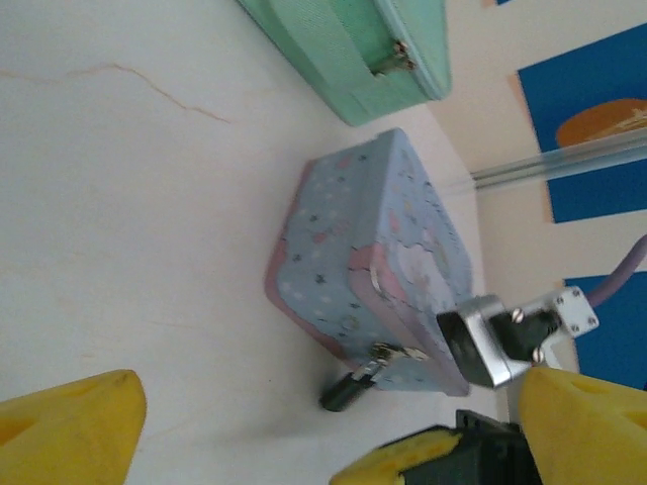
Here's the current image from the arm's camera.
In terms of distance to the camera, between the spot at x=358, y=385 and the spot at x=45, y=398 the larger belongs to the spot at x=358, y=385.
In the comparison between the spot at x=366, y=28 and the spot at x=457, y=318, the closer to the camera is the spot at x=457, y=318.
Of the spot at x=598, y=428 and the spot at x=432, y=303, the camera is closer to the spot at x=598, y=428.
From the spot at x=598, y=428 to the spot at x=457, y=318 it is 129mm.
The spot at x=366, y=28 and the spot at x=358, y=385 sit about 240mm from each other.
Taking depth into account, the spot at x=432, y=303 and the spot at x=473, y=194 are 594mm apart.
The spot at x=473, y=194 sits 795mm from the camera.
